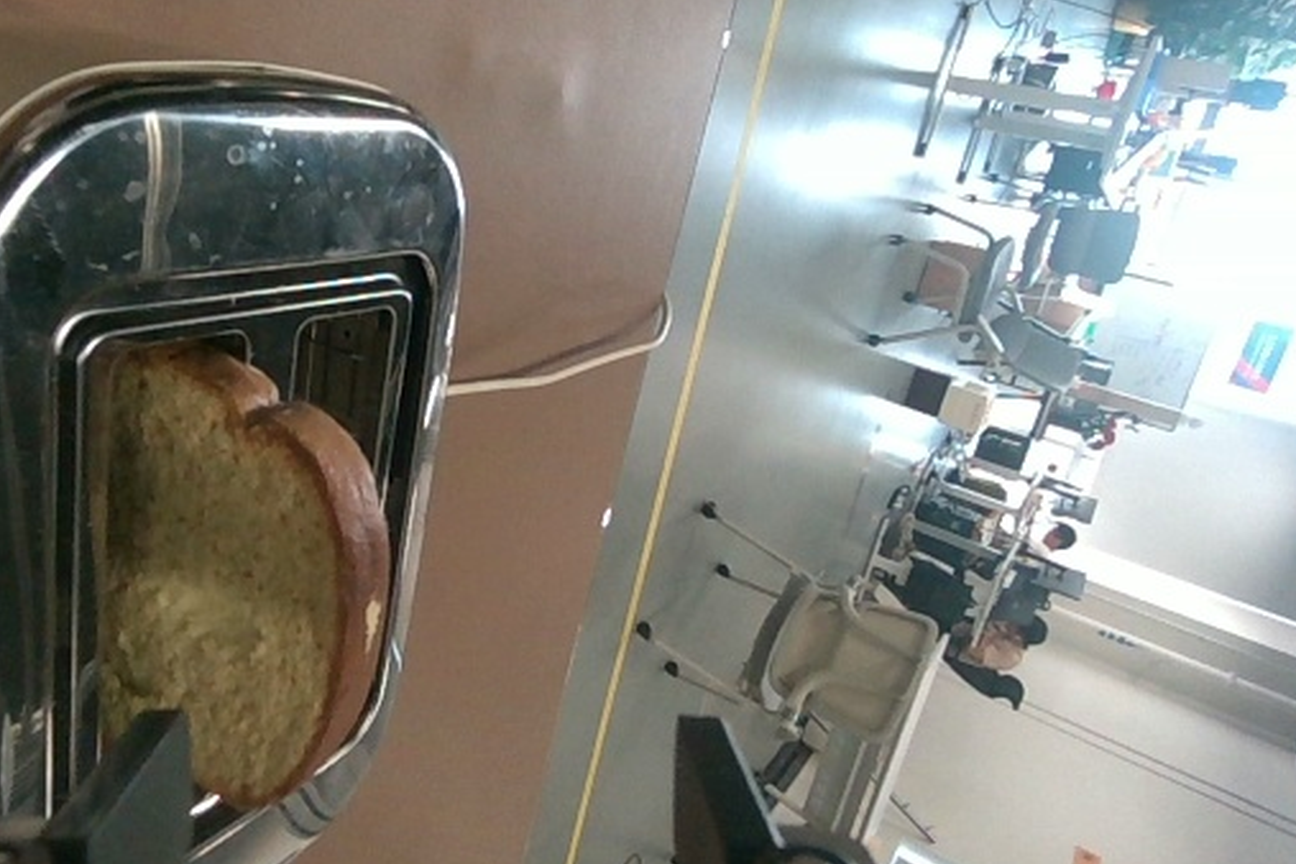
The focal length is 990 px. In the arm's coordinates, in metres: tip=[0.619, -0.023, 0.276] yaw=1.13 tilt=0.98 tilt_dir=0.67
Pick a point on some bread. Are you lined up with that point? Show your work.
Bread: pixel (249, 571)
Where the gripper would land if lowered straight down: (91, 537)
Offset right in the image: about 0.021 m
Offset up in the image: about -0.010 m
Image right, in the arm's axes = (cos(yaw), sin(yaw)) = (cos(1.13), sin(1.13)) = (0.427, 0.904)
Image up, in the arm's axes = (-sin(yaw), cos(yaw)) = (-0.904, 0.427)
Move = offset right * image right + offset up * image up = 0.021 * (0.427, 0.904) + (-0.010) * (-0.904, 0.427) = (0.018, 0.015) m
Goal = tip + move = (0.619, -0.023) + (0.018, 0.015) = (0.637, -0.008) m
Length of the move = sqrt(0.018^2 + 0.015^2) = 0.023 m
Lined up (within 0.02 m)? 0.023 >= 0.02, so no
